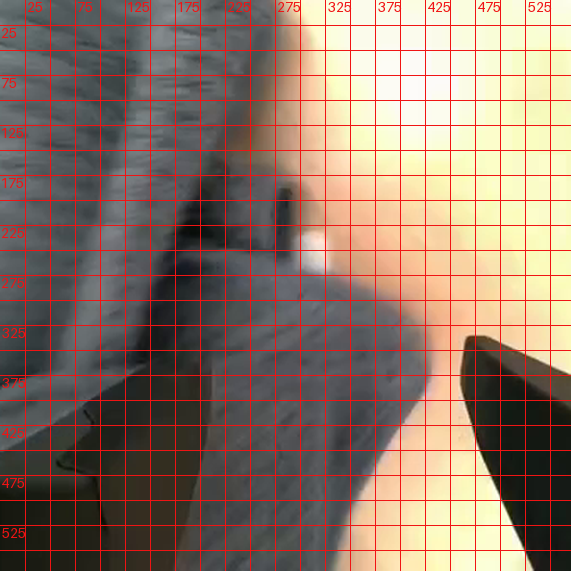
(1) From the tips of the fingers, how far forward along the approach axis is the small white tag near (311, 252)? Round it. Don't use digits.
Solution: five centimetres
